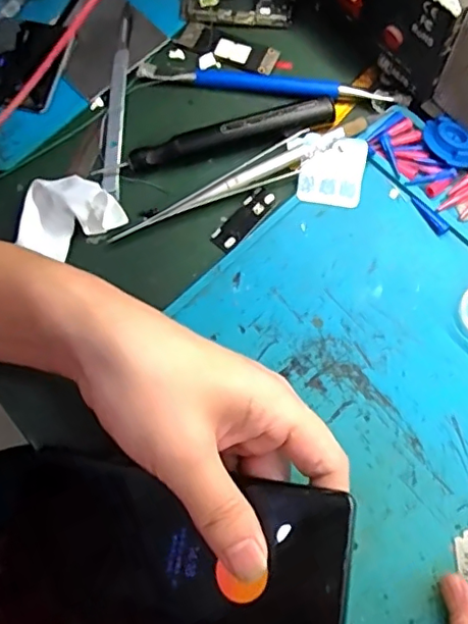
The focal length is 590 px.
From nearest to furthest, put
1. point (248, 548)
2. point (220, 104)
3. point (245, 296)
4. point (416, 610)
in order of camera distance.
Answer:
point (248, 548)
point (416, 610)
point (245, 296)
point (220, 104)

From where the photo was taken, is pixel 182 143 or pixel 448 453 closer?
pixel 448 453

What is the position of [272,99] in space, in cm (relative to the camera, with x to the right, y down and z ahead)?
(2.4, -13.1, 35.4)

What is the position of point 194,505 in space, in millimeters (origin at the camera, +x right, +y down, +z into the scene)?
(-15, 76, 241)

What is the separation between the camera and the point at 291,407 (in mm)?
252

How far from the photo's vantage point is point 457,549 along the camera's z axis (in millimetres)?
282

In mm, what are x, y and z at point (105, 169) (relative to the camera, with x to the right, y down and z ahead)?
(-75, -84, 350)

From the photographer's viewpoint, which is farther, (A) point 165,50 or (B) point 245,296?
(A) point 165,50

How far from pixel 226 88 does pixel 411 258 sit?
15.7 centimetres

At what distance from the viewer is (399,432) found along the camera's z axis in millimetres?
300

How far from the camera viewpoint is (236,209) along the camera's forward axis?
341 millimetres

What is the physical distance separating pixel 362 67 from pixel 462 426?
222 millimetres

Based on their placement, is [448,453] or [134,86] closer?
[448,453]

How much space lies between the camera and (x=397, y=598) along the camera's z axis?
0.917ft

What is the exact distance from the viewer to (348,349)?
31.3 centimetres

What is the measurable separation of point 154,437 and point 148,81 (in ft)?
0.765

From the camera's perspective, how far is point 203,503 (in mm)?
241

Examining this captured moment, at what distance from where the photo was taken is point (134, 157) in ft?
1.133

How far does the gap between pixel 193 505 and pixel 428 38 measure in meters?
0.253

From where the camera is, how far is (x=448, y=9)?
0.875ft

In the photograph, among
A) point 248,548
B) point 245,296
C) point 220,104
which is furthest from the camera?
point 220,104

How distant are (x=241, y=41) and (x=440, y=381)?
242mm
